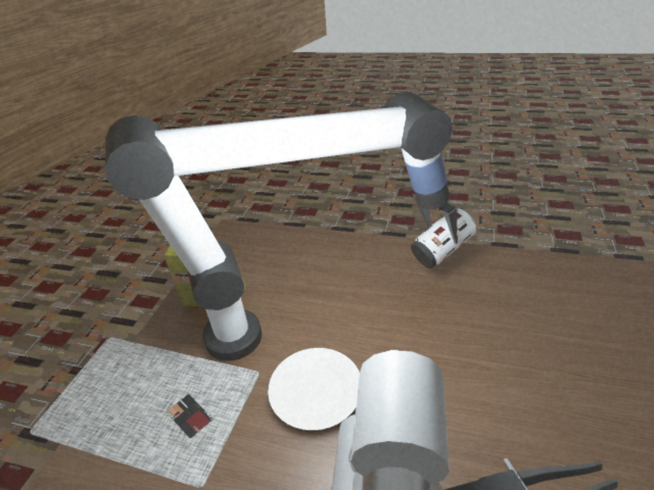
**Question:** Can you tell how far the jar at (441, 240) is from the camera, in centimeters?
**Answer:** 106.2

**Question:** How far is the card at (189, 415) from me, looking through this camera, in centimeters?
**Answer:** 90.1

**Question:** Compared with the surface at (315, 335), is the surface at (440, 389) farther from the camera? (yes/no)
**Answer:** No.

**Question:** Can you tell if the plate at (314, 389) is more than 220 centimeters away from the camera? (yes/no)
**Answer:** No.

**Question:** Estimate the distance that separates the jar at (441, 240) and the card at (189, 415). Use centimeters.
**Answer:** 65.4

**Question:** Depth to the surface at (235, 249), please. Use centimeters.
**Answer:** 130.1

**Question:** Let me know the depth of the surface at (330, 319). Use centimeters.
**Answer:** 107.4

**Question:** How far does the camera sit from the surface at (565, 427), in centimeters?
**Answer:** 83.2

